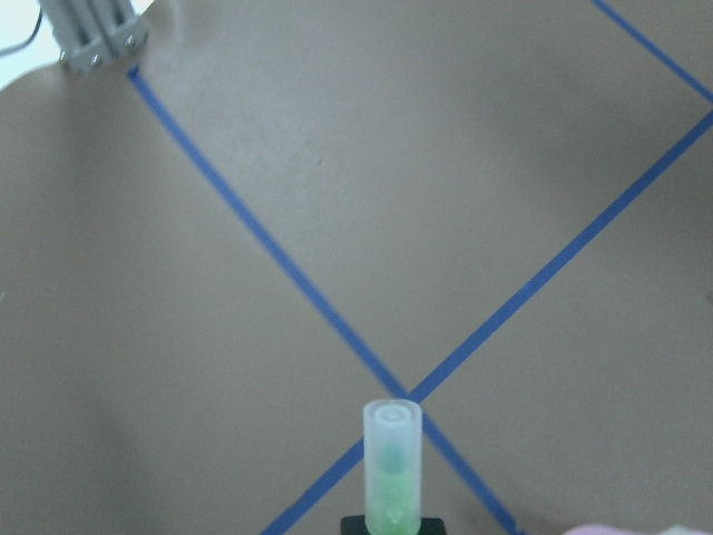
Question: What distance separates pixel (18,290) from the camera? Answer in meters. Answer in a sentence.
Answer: The camera sees pixel (18,290) at a depth of 0.350 meters.

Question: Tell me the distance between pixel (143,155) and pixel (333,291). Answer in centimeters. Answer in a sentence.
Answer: The straight-line distance between pixel (143,155) and pixel (333,291) is 17.3 centimeters.

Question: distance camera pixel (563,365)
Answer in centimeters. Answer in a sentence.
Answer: Pixel (563,365) sits 38.3 centimeters from the camera.

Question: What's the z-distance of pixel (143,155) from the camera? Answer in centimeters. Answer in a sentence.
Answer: Pixel (143,155) appears at a camera distance of 38.2 centimeters.

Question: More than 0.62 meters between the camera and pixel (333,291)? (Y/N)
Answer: N

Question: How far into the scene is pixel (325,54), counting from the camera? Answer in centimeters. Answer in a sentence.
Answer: The camera sees pixel (325,54) at a depth of 41.9 centimeters.

